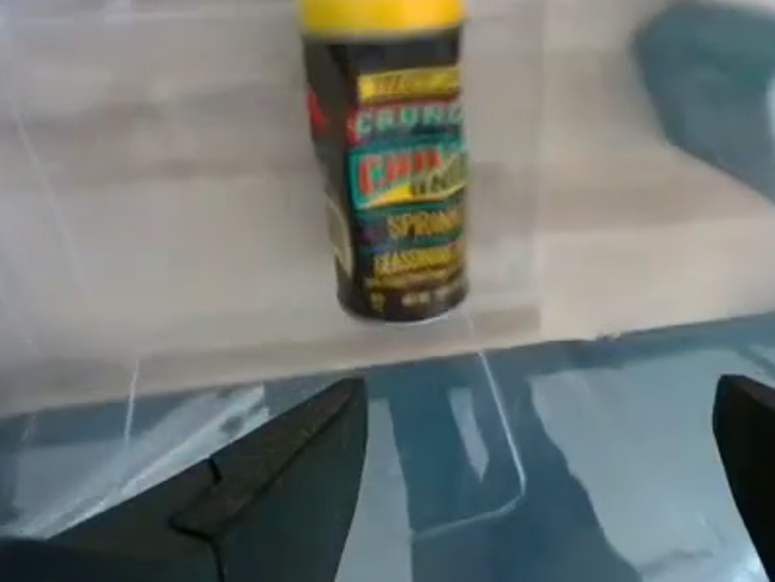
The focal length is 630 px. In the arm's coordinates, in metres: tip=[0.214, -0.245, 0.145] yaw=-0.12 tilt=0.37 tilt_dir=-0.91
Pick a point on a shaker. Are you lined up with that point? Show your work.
Shaker: at (386, 146)
Going straight down, the gripper lands at: (424, 161)
Error right in the picture ≈ -0.011 m
Error up in the picture ≈ 0.007 m
Picture right, in the arm's axes = (cos(yaw), sin(yaw)) = (cos(-0.12), sin(-0.12)) = (0.993, -0.120)
Picture up, in the arm's axes = (-sin(yaw), cos(yaw)) = (0.120, 0.993)
Move = error right · picture right + error up · picture up = -0.011 · (0.993, -0.120) + 0.007 · (0.120, 0.993) = (-0.010, 0.008) m
New position = tip + move = (0.214, -0.245) + (-0.010, 0.008) = (0.204, -0.237) m
Distance to move = √((-0.010)² + 0.008²) = 0.013 m
Lined up (within 0.02 m)? 0.013 < 0.02, so yes
